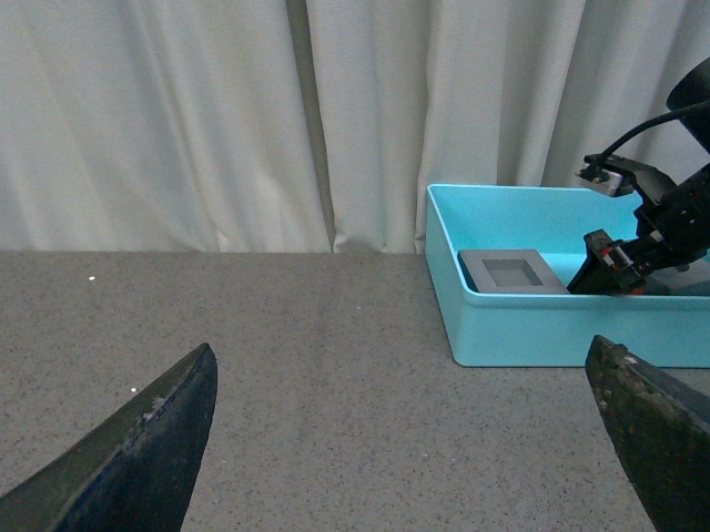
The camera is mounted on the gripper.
| the box @ (494, 329) horizontal offset from tool tip | 123 mm to the right |
| the box @ (494, 329) depth from viewpoint | 419 mm |
